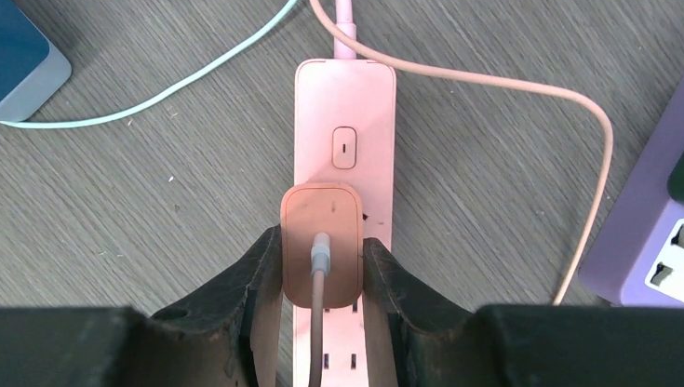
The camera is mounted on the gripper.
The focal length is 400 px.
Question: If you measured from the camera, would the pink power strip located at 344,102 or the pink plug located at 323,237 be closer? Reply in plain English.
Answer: That's the pink plug.

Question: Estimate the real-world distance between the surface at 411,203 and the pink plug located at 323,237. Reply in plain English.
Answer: The distance is about 8.4 centimeters.

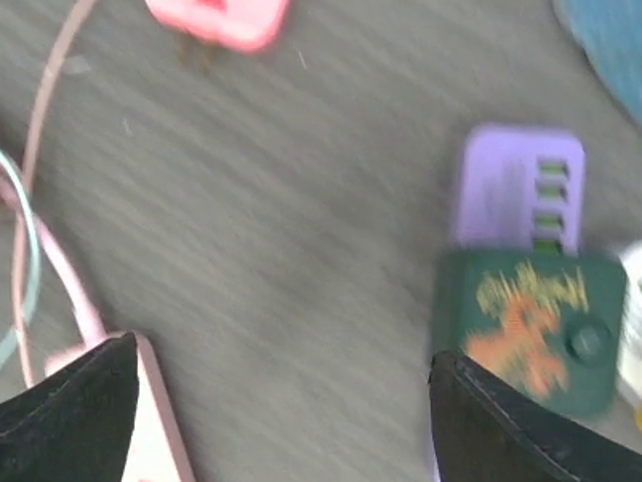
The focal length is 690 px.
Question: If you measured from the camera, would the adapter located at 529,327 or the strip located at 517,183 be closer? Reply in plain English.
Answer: That's the adapter.

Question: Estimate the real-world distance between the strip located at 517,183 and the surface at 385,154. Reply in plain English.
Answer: The distance is about 6.3 centimeters.

